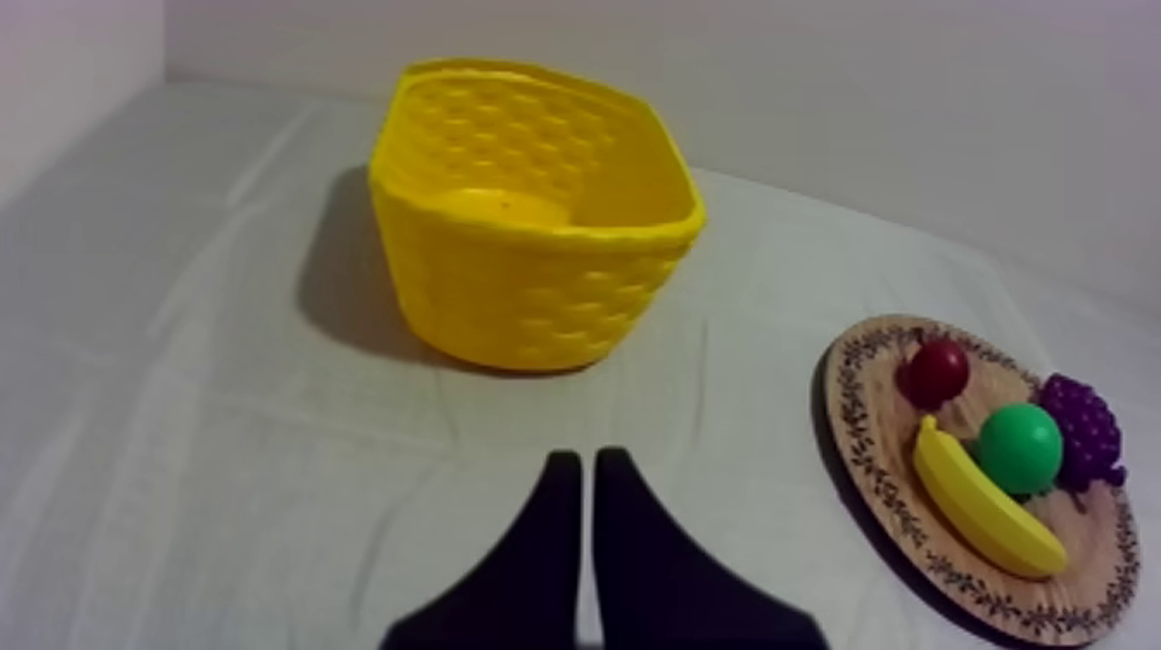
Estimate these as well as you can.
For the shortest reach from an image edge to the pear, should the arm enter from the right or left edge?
Right
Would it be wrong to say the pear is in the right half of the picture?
No
